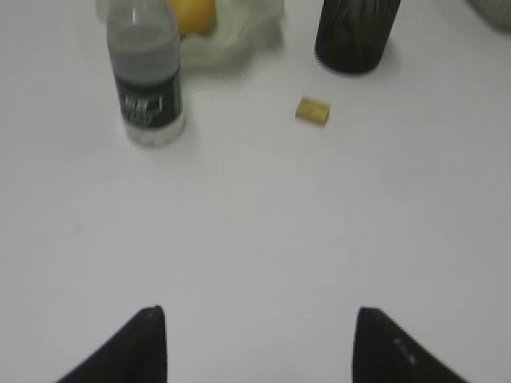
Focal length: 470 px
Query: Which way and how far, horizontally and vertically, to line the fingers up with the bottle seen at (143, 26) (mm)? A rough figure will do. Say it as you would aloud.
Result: Left by eighty-seven millimetres, up by seventy-nine millimetres.
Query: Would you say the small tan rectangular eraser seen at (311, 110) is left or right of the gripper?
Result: Right.
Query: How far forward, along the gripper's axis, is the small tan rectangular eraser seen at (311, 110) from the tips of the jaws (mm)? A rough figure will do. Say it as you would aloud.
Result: Three hundred ninety-one millimetres.
